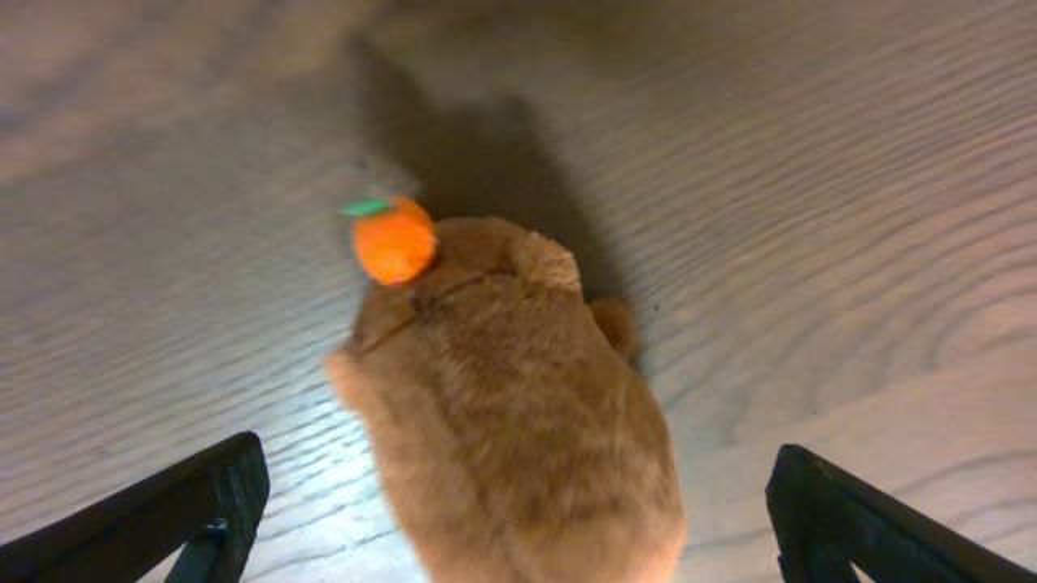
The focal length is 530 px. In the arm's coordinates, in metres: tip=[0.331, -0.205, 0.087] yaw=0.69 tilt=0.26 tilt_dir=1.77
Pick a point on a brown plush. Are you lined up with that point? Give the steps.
Brown plush: pixel (488, 381)
Spot straight below the gripper: (500, 421)
Offset right in the image: about -0.002 m
Offset up in the image: about 0.008 m
Image right, in the arm's axes = (cos(yaw), sin(yaw)) = (cos(0.69), sin(0.69)) = (0.771, 0.637)
Image up, in the arm's axes = (-sin(yaw), cos(yaw)) = (-0.637, 0.771)
Move = offset right * image right + offset up * image up = -0.002 * (0.771, 0.637) + 0.008 * (-0.637, 0.771) = (-0.007, 0.005) m
Goal = tip + move = (0.331, -0.205) + (-0.007, 0.005) = (0.324, -0.200) m
Length of the move = sqrt((-0.007)^2 + 0.005^2) = 0.009 m
Lined up (within 0.02 m)? 0.009 < 0.02, so yes
